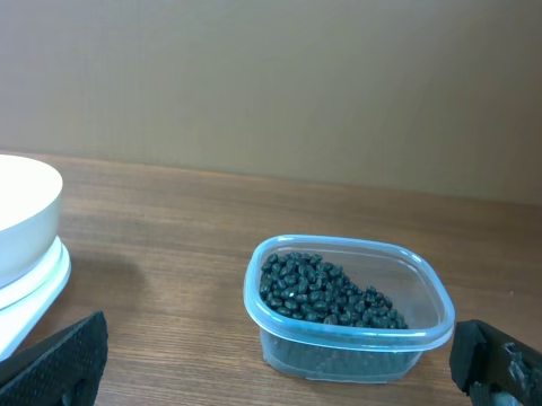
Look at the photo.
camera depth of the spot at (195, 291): 370 mm
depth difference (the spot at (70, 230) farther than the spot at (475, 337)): 356 mm
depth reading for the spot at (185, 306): 352 mm
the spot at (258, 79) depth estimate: 569 mm
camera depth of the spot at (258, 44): 545 mm
